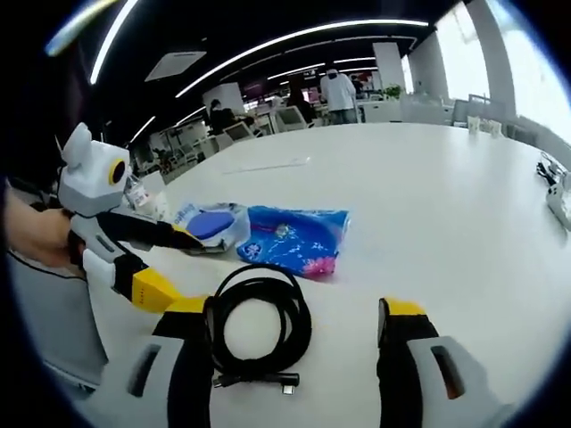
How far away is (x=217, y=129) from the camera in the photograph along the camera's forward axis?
120.72 inches

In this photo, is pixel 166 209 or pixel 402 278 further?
pixel 166 209

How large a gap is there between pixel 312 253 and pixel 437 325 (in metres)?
0.148

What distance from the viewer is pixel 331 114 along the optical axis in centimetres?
248.3

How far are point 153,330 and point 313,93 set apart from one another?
3547mm

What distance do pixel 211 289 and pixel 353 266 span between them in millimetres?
165

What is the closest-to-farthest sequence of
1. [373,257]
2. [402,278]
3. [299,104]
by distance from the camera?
[402,278], [373,257], [299,104]

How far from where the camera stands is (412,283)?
0.475 ft

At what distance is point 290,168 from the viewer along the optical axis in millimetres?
465

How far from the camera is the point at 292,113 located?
2.413 m

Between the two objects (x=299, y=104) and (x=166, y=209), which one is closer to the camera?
(x=166, y=209)

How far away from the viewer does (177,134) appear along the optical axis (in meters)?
4.402

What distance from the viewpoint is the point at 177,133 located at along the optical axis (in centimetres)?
439.9

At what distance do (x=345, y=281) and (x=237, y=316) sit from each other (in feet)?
0.368

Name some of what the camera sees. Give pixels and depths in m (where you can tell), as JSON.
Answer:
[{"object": "cable", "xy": [302, 323]}, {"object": "packet", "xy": [294, 240], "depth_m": 0.222}]

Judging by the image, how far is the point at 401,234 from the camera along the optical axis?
199mm

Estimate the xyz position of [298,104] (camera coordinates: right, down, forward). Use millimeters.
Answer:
(66, -1626, 2402)

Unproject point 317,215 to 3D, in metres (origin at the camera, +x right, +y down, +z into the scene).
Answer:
(0.028, -0.001, 0.229)
